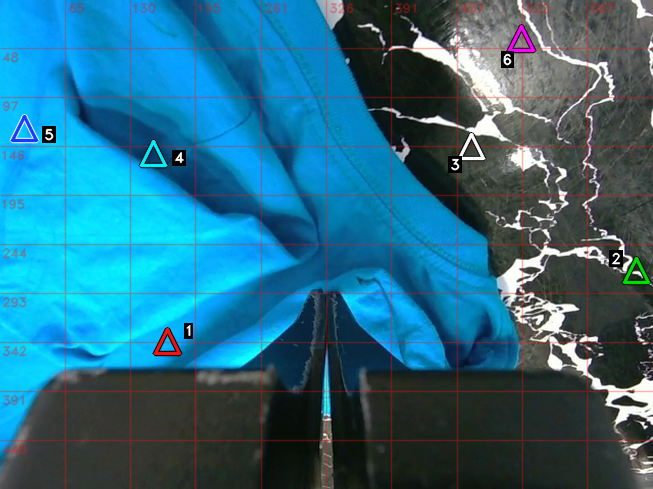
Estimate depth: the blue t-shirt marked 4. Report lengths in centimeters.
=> 14.9
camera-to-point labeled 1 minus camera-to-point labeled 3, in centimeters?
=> 8.2
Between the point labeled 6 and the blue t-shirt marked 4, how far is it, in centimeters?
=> 13.1
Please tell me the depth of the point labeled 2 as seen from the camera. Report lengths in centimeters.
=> 16.5
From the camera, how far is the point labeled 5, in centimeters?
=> 14.7
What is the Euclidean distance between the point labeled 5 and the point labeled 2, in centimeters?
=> 24.8
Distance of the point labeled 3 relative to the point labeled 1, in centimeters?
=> 18.7
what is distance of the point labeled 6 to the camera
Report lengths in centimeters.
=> 11.9
